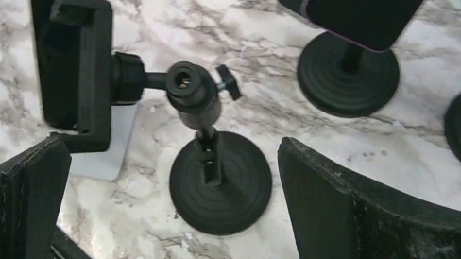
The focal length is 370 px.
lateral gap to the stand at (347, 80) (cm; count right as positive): +19
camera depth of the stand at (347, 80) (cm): 41
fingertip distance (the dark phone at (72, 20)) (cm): 8
